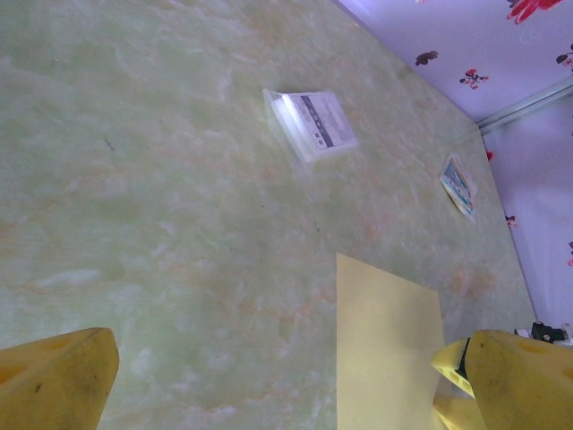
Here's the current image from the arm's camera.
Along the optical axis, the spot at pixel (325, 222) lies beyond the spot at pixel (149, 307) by 5 in.
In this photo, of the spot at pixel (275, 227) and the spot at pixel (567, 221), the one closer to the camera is the spot at pixel (275, 227).
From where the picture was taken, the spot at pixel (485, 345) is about 3 in away.
